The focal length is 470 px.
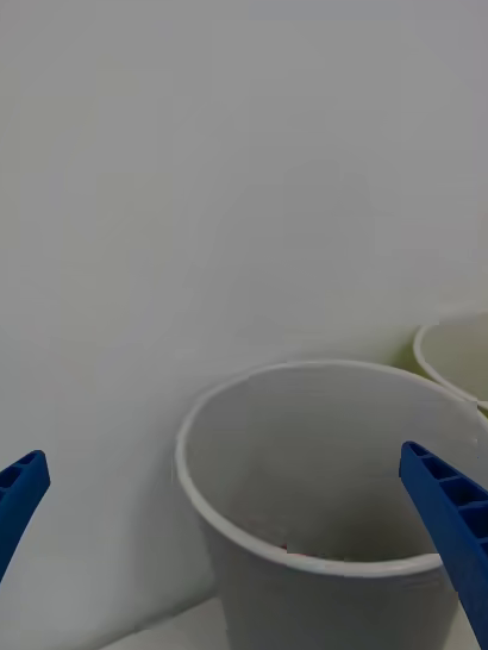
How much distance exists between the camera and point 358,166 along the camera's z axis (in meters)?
0.37

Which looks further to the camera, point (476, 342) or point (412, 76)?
point (476, 342)

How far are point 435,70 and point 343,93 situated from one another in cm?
9.1

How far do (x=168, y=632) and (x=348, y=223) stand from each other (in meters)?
0.40

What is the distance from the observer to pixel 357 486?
39.8 cm

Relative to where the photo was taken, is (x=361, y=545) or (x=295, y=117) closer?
(x=295, y=117)

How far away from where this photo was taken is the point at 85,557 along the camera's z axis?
14.99 inches

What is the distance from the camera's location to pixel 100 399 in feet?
1.11

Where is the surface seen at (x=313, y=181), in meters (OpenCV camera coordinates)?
(0.053, -0.109, 0.359)

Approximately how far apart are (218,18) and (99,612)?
0.48 metres

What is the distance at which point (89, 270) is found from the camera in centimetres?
30.5

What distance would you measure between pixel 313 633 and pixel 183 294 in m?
0.23

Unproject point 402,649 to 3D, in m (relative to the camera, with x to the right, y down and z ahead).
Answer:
(0.093, 0.191, 0.275)

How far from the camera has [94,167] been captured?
286 millimetres

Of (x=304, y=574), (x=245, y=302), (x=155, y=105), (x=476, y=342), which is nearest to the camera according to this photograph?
(x=304, y=574)

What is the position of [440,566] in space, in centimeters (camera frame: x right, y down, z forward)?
(9.4, 11.5, 22.4)

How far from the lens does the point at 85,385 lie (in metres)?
0.33

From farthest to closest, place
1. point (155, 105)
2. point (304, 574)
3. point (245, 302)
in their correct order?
point (245, 302)
point (155, 105)
point (304, 574)

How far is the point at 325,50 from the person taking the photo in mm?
331

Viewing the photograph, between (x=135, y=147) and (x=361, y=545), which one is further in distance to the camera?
(x=361, y=545)

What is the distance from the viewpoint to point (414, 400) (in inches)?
14.05

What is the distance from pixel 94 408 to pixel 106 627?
23.1 cm

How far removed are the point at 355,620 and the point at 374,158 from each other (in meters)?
0.32
